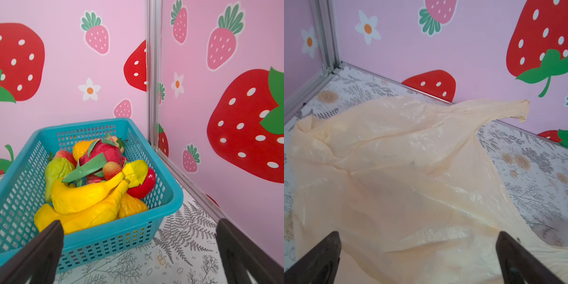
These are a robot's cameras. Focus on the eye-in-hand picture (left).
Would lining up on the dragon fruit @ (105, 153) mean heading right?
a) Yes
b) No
b
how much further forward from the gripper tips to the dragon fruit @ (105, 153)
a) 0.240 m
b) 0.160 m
a
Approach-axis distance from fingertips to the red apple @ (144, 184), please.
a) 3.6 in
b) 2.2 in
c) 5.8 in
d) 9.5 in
c
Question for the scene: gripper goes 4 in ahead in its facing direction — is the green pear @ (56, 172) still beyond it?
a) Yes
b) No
a
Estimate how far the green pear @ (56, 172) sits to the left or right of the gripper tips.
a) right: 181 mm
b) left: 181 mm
b
